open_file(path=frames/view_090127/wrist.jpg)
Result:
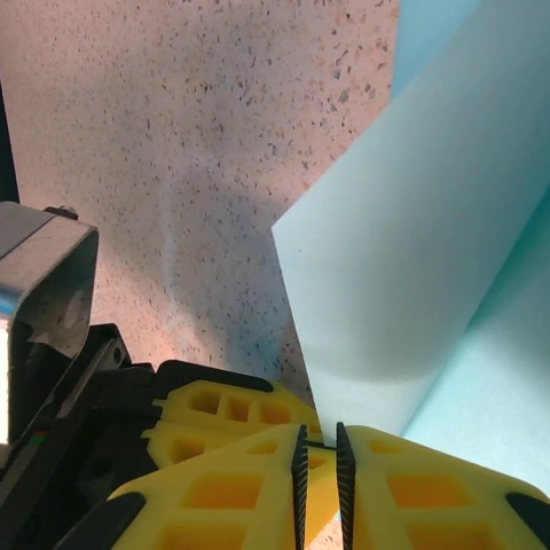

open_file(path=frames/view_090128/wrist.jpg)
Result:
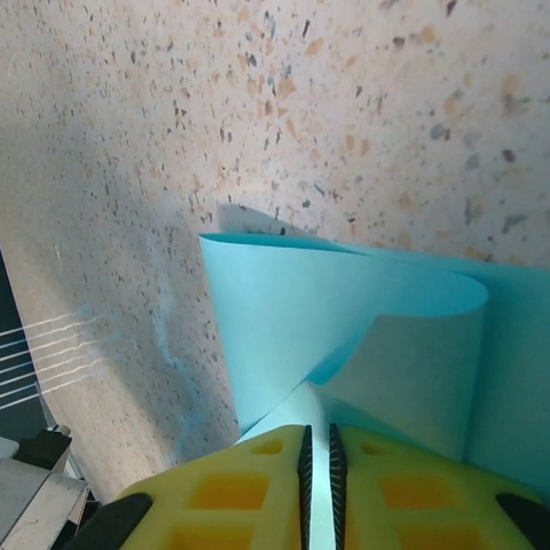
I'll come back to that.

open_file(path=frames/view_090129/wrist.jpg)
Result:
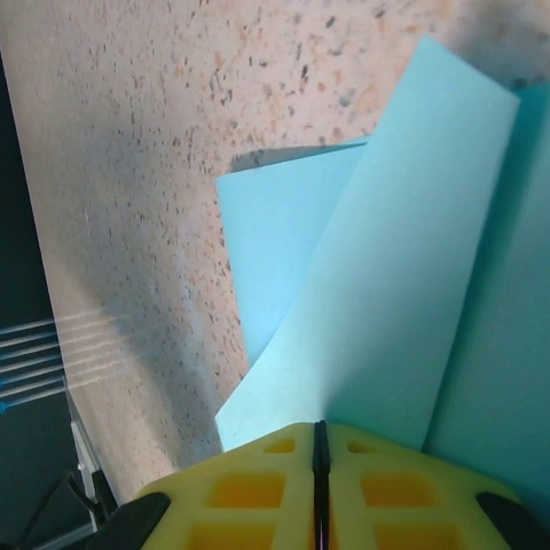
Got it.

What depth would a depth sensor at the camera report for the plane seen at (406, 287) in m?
0.071 metres
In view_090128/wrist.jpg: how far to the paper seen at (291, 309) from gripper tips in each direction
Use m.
Left: 0.007 metres, up: 0.024 metres, forward: 0.015 metres
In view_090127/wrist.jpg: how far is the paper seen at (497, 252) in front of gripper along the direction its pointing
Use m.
0.025 metres
